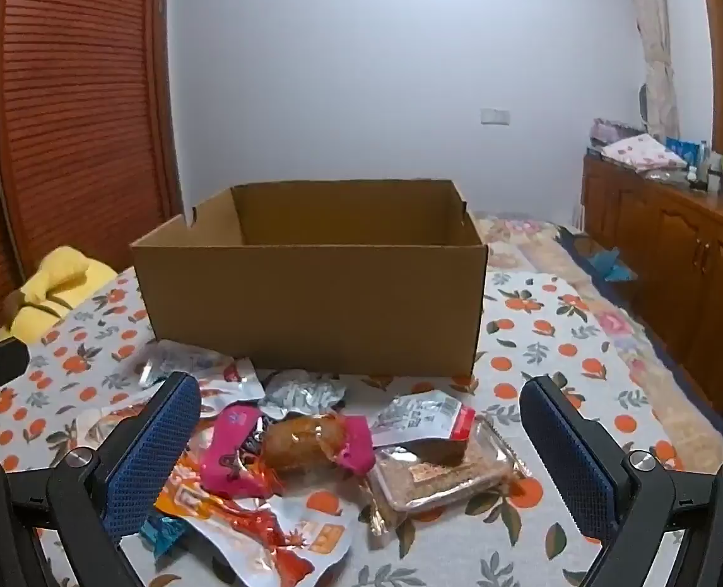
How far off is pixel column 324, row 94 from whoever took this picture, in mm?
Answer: around 1978 mm
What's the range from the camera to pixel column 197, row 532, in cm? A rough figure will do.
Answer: around 20 cm
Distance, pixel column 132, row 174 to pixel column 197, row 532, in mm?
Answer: around 1238 mm
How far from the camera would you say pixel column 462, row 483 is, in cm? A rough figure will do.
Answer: around 21 cm
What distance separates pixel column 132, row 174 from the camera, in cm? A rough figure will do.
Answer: around 109 cm
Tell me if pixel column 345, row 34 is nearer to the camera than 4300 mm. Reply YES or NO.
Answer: YES
